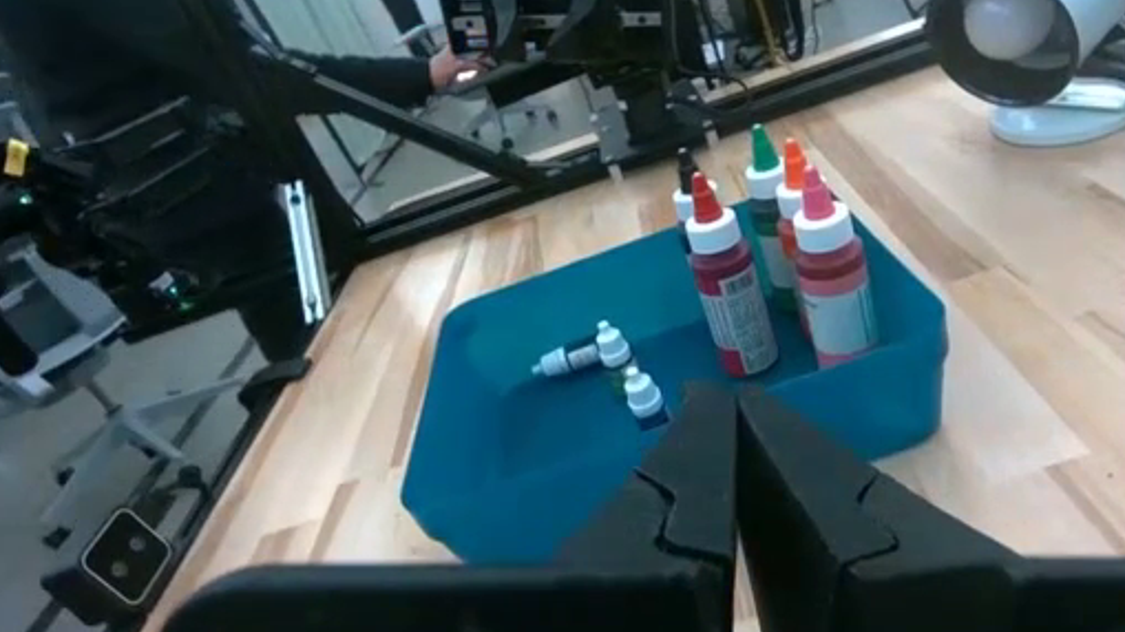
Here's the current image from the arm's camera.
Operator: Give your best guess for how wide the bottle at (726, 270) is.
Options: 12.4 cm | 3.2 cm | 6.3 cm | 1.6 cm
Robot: 3.2 cm
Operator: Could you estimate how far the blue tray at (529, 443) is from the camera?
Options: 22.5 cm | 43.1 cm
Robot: 43.1 cm
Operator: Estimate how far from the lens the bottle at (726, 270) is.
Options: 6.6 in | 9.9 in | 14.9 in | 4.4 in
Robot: 14.9 in
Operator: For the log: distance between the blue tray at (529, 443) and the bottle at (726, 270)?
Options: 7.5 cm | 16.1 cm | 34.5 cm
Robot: 16.1 cm
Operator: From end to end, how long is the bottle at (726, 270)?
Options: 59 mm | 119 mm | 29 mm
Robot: 119 mm
